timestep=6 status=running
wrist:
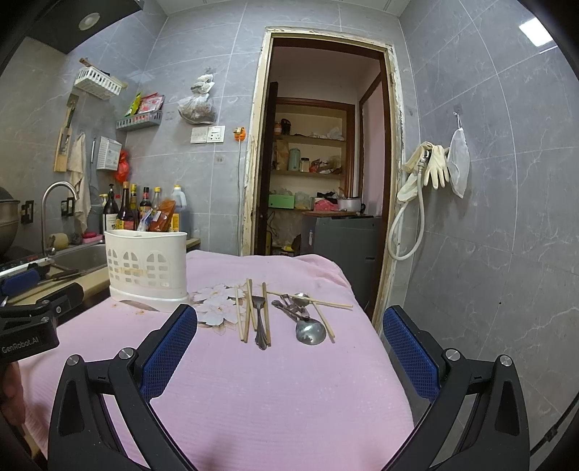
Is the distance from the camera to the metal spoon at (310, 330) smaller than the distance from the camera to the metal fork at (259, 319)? Yes.
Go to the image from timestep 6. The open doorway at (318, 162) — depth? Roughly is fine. 2.23 metres.
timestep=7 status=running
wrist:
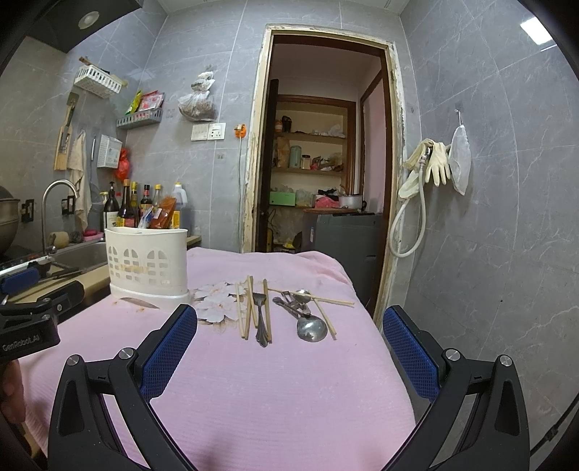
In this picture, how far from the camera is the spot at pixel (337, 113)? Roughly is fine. 2.13 metres.
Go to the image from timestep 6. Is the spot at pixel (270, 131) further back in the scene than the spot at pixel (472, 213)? Yes.
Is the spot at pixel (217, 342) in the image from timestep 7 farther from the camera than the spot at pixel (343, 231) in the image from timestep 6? No.
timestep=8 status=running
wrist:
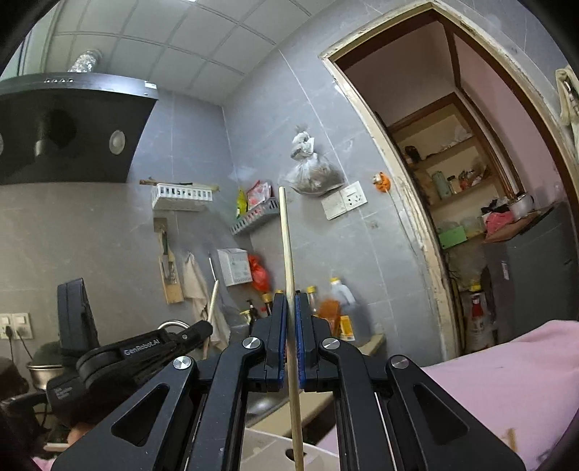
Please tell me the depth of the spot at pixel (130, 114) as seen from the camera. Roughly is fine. 0.44 metres.
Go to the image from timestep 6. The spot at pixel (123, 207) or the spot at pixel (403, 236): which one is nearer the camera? The spot at pixel (123, 207).
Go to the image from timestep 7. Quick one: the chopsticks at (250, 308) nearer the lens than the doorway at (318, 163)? Yes.
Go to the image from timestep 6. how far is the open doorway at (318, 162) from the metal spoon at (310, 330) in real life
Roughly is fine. 2.18 metres.
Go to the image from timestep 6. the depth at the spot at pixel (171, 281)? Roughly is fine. 0.33 metres.
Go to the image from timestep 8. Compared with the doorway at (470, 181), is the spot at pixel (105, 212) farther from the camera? No.
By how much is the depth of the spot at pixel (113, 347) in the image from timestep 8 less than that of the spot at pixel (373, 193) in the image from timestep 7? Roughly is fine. 1.64 metres.
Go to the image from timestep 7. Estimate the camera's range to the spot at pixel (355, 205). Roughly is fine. 1.65 metres.
